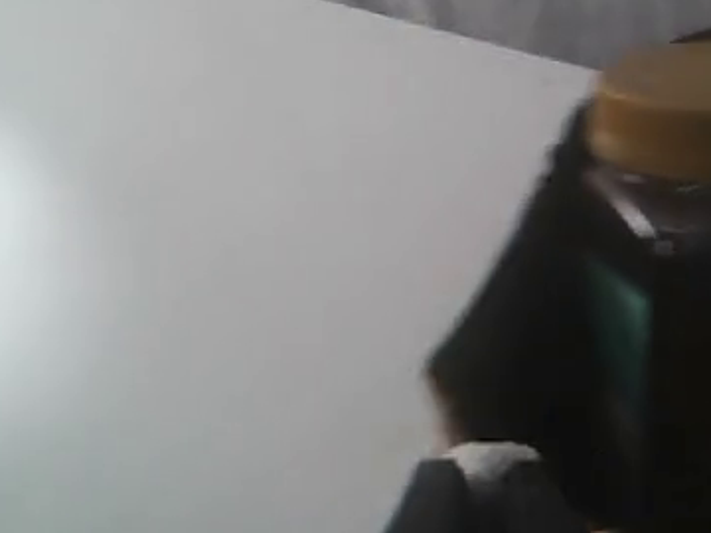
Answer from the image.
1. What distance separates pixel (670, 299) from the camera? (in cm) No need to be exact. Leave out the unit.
25
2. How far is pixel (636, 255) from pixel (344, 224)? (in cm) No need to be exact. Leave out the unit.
43
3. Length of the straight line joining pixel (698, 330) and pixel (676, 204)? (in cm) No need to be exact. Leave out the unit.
3
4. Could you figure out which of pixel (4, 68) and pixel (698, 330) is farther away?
pixel (4, 68)
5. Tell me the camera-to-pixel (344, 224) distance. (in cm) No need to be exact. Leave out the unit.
67
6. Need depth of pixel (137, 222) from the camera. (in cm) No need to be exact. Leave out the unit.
75
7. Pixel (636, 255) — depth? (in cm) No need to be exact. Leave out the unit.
25
